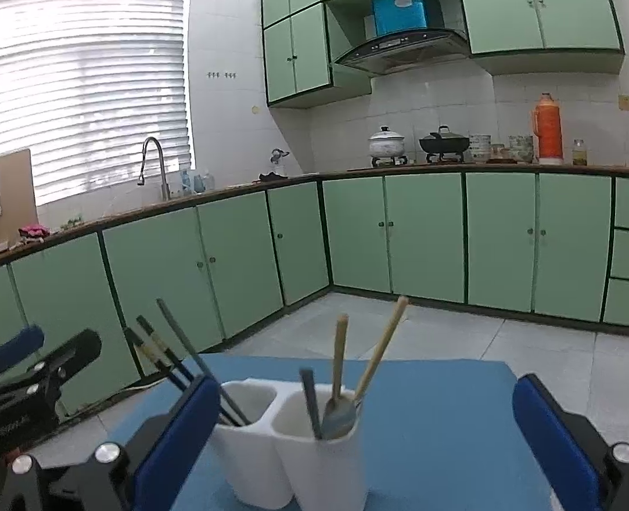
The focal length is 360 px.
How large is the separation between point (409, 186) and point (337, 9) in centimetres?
140.0

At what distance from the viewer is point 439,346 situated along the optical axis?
4.831ft

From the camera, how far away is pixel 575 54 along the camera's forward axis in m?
1.12

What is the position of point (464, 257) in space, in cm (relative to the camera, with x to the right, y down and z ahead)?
(74.6, 0.4, 167.5)

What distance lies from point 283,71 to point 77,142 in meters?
1.45

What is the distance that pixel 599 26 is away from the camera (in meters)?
0.95

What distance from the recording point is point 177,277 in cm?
154.8

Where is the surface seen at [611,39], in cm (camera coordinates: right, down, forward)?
(124.9, -102.0, 93.5)

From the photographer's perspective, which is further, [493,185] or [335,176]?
[335,176]

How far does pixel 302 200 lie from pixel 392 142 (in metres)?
0.64

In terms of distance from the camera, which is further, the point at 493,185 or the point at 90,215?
the point at 90,215

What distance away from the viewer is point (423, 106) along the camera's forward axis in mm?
2122

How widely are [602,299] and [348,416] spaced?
5.210 feet

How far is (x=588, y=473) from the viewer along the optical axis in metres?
0.05

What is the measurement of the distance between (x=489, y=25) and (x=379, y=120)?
112.9cm

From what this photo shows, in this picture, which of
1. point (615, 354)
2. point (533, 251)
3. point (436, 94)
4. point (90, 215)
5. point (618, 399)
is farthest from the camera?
point (436, 94)

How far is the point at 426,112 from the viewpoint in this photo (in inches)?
83.52

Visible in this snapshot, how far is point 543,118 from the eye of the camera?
1264 mm

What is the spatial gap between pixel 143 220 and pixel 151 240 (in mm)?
93

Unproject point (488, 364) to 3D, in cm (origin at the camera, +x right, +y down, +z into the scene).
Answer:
(26.4, 16.7, 48.0)

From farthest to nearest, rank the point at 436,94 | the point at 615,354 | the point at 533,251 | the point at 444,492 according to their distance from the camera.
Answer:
1. the point at 436,94
2. the point at 533,251
3. the point at 615,354
4. the point at 444,492

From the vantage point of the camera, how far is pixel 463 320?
65.43 inches

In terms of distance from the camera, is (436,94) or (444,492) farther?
(436,94)
